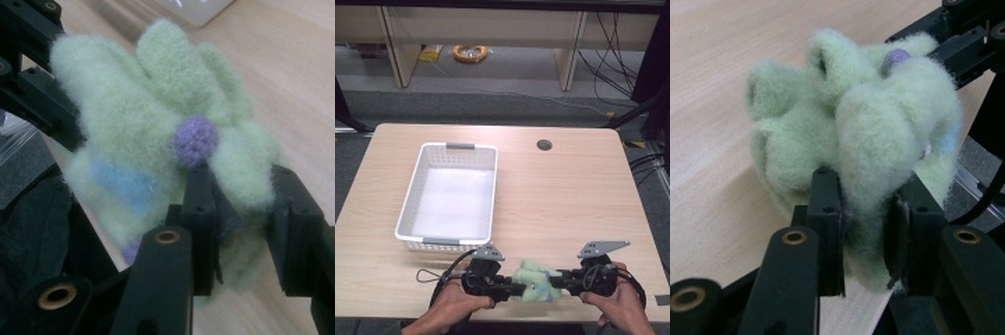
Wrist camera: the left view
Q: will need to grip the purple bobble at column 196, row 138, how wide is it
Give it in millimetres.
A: 14 mm.
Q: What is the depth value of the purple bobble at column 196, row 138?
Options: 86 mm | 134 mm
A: 86 mm
